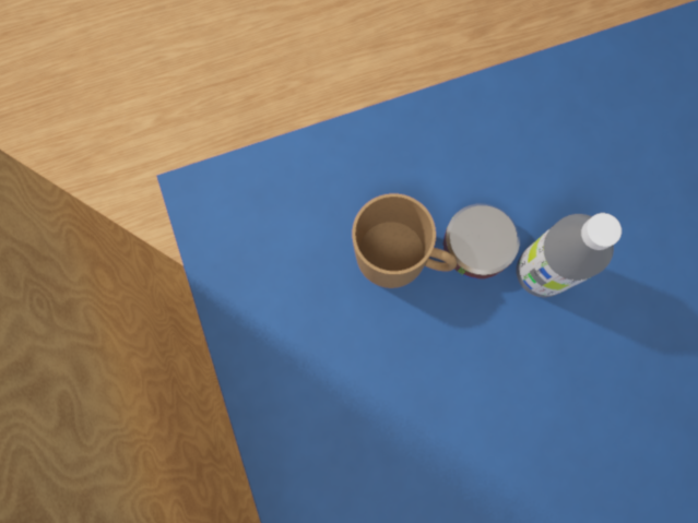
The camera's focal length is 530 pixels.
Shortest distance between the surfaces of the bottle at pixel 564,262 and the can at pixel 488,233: 0.9 cm
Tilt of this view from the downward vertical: 14°
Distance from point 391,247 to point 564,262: 20.8 cm
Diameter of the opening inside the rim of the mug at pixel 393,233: 8.1 cm
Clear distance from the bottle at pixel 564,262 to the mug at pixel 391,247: 8.0 cm
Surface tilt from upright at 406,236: 90°
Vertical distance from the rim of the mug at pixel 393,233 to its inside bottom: 8.4 cm
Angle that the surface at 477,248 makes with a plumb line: 90°
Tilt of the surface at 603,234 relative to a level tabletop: 0°
